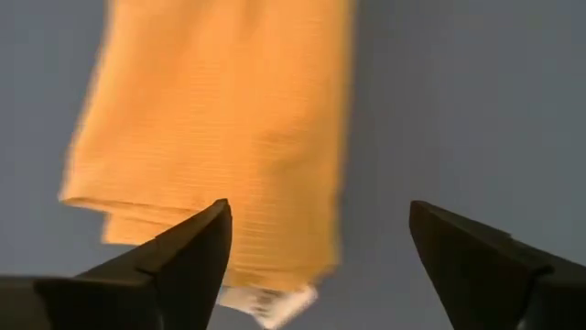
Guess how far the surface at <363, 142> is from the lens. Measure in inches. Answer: ~6.9 in
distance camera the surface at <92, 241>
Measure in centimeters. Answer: ~17.2 cm
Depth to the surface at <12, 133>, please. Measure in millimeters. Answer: ~180 mm
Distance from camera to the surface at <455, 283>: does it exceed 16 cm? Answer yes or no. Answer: no
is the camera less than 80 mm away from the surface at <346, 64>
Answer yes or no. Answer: no
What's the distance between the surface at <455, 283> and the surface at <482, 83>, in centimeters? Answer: ~14.2 cm
